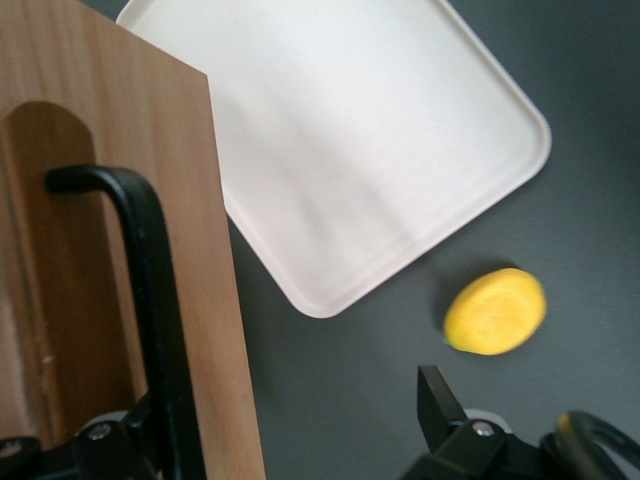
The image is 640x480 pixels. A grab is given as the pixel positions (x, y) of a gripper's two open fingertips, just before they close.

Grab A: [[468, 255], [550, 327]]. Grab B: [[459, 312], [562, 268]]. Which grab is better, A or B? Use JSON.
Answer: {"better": "A", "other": "finger_hits_object"}

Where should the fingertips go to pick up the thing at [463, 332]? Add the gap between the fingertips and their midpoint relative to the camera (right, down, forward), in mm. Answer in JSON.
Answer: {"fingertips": [[457, 269], [517, 348]], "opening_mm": 83, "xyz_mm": [139, 59, 328]}

